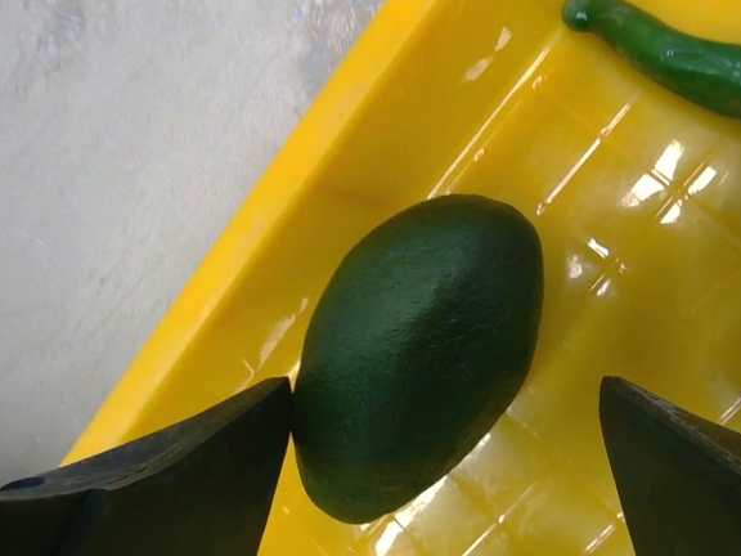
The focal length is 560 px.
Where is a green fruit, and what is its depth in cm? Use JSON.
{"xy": [420, 337], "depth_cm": 12.3}
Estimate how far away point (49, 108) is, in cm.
23.3
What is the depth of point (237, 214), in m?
0.130
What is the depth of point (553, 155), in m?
0.166
